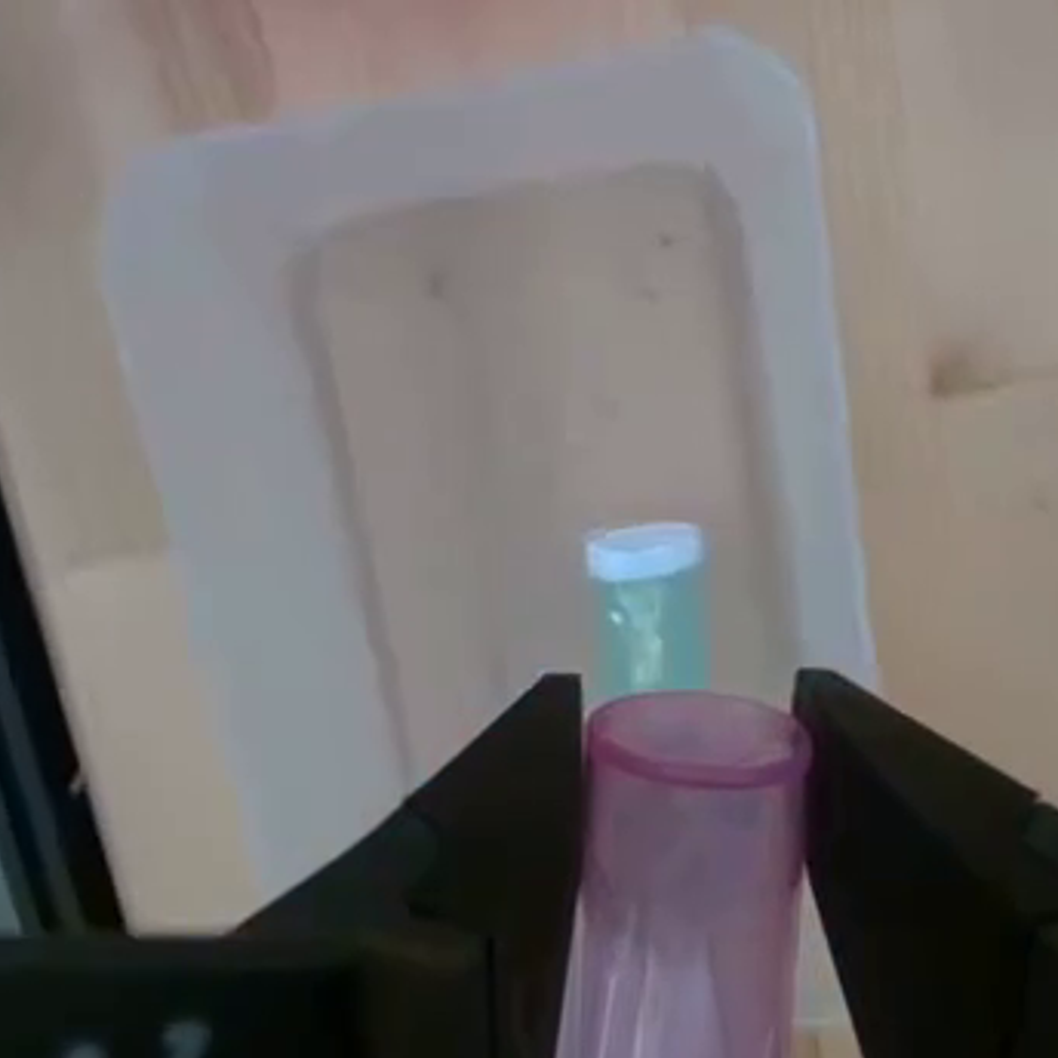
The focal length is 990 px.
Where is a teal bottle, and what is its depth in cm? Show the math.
Location: (647, 616)
Edges: (599, 612), (710, 610)
Size in the image = sqrt((710 - 599)^2 + (612 - 610)^2) = 111 px
Actual size ≈ 2.7 cm
Depth = focal length * actual size / size in the image = 990 * 2.7 / 111 = 24.1 cm
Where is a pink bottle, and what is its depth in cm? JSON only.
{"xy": [696, 831], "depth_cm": 10.8}
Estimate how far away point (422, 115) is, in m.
0.228
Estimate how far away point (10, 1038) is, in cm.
3.4
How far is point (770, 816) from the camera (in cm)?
10.8
